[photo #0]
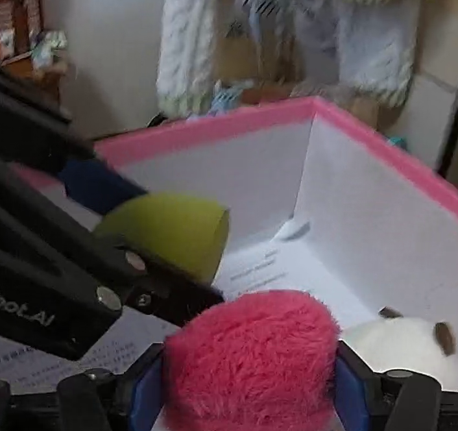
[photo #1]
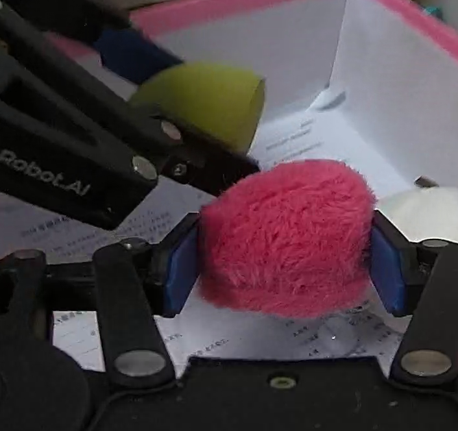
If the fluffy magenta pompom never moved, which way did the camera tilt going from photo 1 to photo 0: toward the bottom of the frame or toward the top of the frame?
toward the top of the frame
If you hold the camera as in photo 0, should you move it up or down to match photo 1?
down
